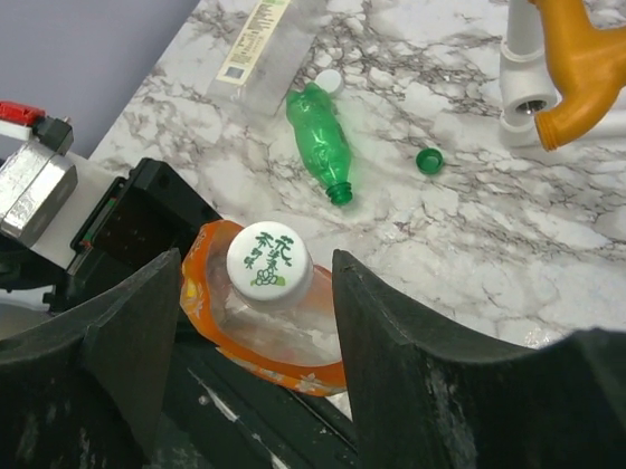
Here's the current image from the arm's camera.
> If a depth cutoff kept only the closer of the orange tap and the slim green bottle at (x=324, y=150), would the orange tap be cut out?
No
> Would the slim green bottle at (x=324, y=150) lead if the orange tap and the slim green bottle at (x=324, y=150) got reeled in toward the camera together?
No
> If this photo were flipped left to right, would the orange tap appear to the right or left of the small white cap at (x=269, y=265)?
Left
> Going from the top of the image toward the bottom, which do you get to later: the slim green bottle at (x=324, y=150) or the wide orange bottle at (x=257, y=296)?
The wide orange bottle
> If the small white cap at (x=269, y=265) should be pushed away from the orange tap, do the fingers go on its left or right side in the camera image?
Right
